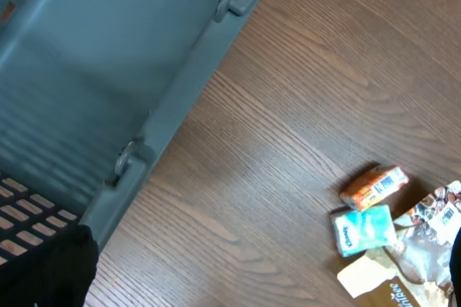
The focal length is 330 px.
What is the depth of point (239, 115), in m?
0.446
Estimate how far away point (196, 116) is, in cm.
44.1
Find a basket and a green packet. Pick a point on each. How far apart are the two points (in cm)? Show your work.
Basket: at (87, 32), depth: about 40.8 cm
Green packet: at (363, 228), depth: about 42.5 cm
Offset in the image plane: about 43.3 cm
Depth offset = 42.5 - 40.8 = 1.7 cm
Distance = sqrt(offset in the image plane^2 + depth offset^2) = sqrt(43.3^2 + 1.7^2) = 43.3 cm
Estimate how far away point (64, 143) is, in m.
0.399
